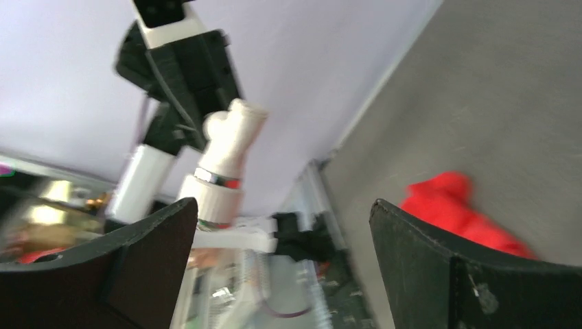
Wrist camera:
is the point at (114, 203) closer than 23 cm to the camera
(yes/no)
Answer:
No
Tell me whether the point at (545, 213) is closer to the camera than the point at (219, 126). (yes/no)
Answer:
No
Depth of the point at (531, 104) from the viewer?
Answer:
~37.7 cm
